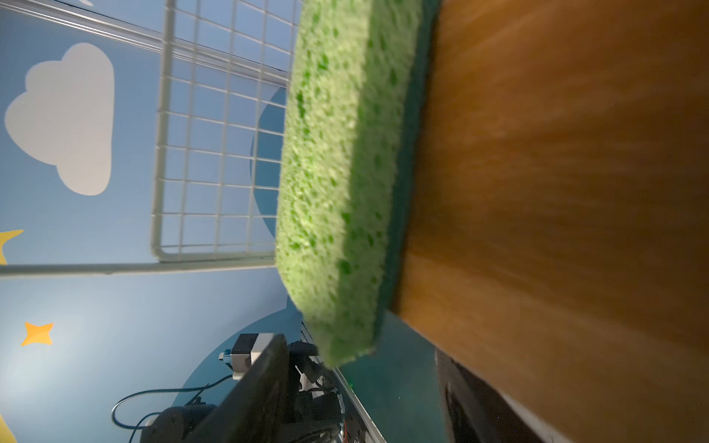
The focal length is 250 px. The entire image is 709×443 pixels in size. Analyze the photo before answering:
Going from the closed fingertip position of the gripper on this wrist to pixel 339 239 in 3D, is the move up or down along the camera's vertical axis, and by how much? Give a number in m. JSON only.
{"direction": "up", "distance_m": 0.041}

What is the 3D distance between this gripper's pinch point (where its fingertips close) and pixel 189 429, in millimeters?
323

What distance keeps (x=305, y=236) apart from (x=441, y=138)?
0.052m

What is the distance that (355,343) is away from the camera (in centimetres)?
7.0

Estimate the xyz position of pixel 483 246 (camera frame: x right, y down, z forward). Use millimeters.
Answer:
(26, 9, 52)

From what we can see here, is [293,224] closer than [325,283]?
No

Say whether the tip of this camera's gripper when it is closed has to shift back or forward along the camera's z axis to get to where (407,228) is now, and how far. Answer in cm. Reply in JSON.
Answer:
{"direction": "back", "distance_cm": 2.3}

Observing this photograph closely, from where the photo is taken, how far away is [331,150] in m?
0.071

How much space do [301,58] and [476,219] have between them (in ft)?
0.287

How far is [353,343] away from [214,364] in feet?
2.961

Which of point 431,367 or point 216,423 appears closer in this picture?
point 216,423

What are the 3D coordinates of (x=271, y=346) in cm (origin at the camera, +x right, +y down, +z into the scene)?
(-3.2, 5.1, 9.4)

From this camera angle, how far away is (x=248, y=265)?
118 millimetres

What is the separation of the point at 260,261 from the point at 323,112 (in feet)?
0.257

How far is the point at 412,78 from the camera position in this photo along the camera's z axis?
0.064 metres

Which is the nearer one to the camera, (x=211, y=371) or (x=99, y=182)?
(x=99, y=182)

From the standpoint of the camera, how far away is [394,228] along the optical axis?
0.229 feet

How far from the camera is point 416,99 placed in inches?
2.61

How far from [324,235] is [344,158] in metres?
0.022

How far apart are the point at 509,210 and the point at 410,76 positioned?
1.53 inches

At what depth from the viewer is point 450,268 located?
58 millimetres

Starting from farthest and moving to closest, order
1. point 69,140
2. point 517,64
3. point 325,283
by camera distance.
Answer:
point 69,140, point 325,283, point 517,64

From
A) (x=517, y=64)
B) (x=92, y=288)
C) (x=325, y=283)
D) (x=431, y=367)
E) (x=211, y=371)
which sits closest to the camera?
(x=517, y=64)

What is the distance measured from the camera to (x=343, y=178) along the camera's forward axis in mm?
64

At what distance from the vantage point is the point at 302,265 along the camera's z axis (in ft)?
0.286

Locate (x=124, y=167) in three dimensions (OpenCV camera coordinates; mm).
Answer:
(-563, -78, 600)

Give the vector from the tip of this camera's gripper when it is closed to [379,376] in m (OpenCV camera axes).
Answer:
(0.045, 0.267, 0.389)
